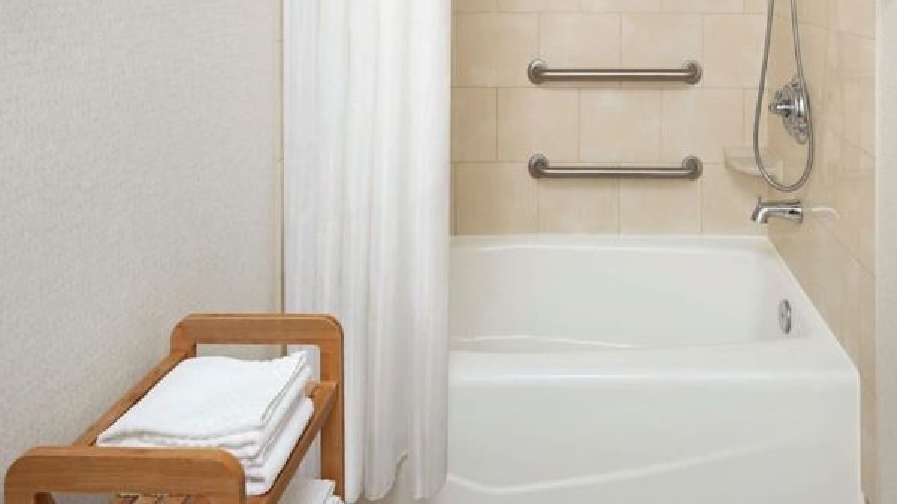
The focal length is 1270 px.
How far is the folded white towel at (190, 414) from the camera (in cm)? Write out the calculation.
Endpoints: (96, 442), (310, 368)
True size ~ 24.8 cm
Apparent size = sqrt((310 - 96)**2 + (442 - 368)**2) = 226 px
Depth = focal length * true size / apparent size = 1270 * 24.8 / 226 = 139.4 cm
